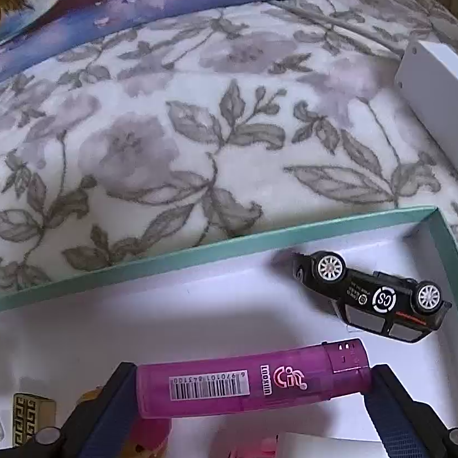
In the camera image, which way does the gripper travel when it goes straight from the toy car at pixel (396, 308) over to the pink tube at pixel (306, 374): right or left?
left
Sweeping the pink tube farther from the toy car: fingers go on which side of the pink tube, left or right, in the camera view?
right
